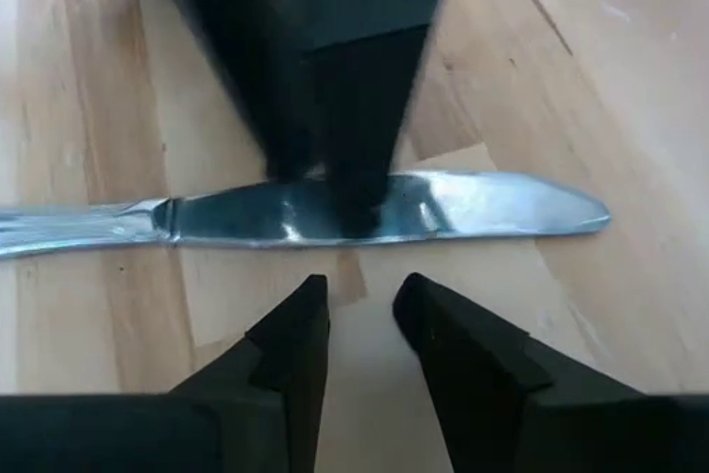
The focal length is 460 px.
How far ahead of the fingertips is the broad polished blade at (450, 209), measured along the gripper's pointing direction? About 8 mm.
Could you work out how far sideways the hand has to go to line up with the broad polished blade at (450, 209)? 17 mm to the right.
What's the tool-frame vertical offset between the gripper's line and the broad polished blade at (450, 209)? 20 mm up.
